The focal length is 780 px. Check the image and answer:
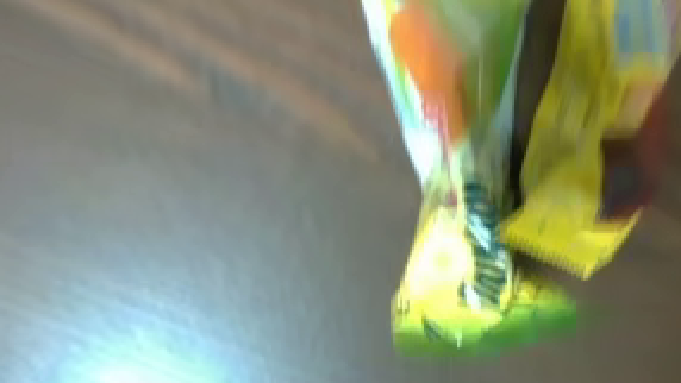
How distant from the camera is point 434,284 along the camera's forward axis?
22.3 centimetres

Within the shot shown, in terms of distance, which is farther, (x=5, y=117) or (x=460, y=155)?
(x=5, y=117)

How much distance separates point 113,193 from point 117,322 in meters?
0.042

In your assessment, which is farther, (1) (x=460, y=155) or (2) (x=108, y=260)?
(2) (x=108, y=260)

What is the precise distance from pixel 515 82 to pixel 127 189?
0.421ft

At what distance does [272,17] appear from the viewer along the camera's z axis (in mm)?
255

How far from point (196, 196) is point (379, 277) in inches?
2.55

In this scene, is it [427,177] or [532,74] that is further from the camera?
[532,74]

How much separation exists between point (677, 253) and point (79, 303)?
0.200 m

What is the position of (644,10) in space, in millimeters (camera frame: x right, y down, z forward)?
(88, -52, 219)

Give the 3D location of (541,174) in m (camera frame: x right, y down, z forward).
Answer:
(0.060, -0.005, 0.224)

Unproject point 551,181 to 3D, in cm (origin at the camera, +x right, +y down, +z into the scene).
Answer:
(6.1, -0.3, 21.7)

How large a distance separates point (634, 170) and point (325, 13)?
109 millimetres

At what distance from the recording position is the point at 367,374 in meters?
0.257

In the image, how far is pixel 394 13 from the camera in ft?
0.782

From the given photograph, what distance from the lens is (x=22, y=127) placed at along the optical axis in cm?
25.8

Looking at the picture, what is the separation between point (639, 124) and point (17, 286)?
0.200 meters

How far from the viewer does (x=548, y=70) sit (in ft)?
0.833

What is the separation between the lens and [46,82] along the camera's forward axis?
0.258 m

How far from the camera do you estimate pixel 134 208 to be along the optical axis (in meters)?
0.258

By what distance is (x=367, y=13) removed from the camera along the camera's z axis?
0.808 feet
